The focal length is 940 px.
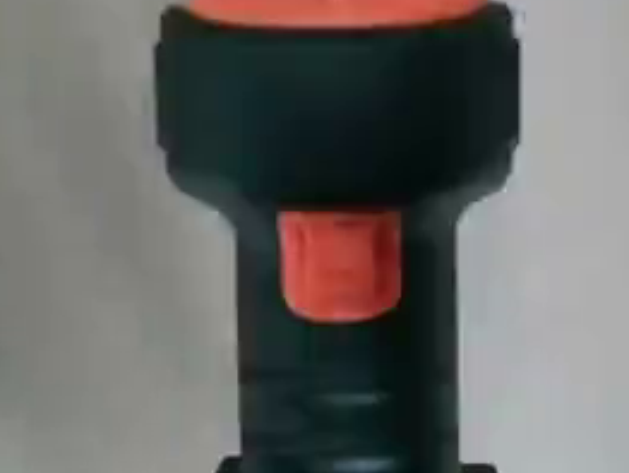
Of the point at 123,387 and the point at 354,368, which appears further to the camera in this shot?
the point at 123,387

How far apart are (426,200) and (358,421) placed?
31 millimetres

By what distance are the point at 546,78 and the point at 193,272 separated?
17.0 cm

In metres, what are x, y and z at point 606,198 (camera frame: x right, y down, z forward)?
(0.121, -0.016, 0.377)

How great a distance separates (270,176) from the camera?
0.367 feet

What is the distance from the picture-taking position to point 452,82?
11.0cm

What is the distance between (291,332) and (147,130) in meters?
0.25

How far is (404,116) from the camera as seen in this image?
108 mm

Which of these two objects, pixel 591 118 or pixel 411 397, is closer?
pixel 411 397

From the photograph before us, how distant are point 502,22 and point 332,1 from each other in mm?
22

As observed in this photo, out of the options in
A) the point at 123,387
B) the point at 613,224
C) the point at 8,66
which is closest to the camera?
the point at 8,66

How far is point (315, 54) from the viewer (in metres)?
0.11

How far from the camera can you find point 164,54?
0.386 feet

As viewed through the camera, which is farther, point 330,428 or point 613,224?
point 613,224

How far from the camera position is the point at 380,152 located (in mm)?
109

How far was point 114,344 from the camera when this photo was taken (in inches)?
17.06

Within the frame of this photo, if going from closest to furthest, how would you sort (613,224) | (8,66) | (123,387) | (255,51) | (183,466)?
(255,51), (8,66), (613,224), (123,387), (183,466)

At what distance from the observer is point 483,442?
47.2 centimetres

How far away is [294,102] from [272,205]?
1.3cm

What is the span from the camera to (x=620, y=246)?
393 mm

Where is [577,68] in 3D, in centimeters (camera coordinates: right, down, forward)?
(9.9, -6.3, 34.0)

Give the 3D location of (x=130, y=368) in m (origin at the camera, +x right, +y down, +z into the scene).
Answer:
(-0.083, 0.060, 0.442)

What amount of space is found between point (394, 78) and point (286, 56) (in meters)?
0.01
